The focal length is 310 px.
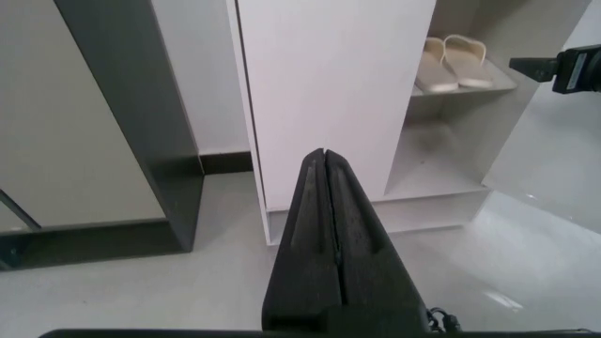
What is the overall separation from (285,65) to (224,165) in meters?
0.485

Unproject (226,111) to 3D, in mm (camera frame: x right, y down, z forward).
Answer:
(-175, -146, 724)

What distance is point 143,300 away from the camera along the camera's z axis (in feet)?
1.955

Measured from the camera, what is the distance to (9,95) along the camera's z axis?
1.252ft

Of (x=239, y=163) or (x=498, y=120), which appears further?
(x=239, y=163)

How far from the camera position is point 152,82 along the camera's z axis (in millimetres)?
535

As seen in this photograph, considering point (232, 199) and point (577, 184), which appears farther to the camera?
point (232, 199)

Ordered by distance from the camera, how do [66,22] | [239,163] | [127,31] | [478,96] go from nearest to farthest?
[66,22] < [127,31] < [478,96] < [239,163]

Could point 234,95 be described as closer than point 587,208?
No

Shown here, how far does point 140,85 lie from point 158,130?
8.6 cm

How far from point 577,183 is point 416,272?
318 mm

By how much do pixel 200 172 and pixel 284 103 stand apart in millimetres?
446

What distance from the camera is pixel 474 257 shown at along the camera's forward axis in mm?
660

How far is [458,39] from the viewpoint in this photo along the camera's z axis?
571mm

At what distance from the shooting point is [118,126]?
429mm

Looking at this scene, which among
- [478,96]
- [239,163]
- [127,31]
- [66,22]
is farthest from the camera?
[239,163]

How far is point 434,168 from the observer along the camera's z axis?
2.130ft

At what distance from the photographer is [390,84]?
0.431 m

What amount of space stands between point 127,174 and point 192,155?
0.254m

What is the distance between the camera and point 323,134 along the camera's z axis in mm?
480

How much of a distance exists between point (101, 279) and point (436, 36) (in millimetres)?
854

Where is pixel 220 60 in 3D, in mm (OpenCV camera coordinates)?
(-169, -236, 640)

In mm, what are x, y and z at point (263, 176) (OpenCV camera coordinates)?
(-64, 6, 531)
